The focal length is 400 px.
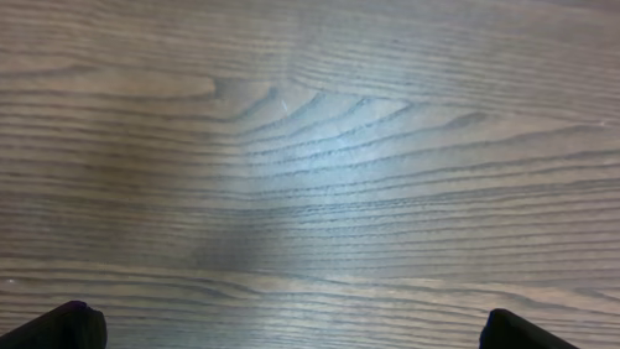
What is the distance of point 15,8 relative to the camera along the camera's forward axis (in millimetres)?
235

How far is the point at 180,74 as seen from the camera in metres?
0.252

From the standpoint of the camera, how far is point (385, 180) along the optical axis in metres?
0.275

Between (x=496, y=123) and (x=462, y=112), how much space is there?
27mm

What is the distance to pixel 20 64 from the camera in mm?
236

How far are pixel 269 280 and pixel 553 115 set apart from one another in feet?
0.762

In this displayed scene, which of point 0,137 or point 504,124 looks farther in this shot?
point 504,124

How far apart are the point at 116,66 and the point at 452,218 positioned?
243 mm

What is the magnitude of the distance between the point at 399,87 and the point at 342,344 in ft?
0.586

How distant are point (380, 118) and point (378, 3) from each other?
7.7 centimetres

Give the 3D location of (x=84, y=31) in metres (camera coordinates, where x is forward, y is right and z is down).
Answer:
(0.242, -0.140, -0.089)

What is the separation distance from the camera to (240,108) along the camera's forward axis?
0.848 feet

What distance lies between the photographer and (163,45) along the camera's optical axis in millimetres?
250

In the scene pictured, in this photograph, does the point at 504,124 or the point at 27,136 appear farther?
the point at 504,124

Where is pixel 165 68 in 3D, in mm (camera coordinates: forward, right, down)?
(250, -92, -67)

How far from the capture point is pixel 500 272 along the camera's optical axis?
0.291 metres

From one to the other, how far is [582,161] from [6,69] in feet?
1.284

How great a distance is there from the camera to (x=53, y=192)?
23.9 cm

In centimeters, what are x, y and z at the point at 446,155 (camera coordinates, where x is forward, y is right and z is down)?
(28.3, 9.3, -1.3)

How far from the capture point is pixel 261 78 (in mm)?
261

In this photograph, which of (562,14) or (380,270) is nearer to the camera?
(380,270)
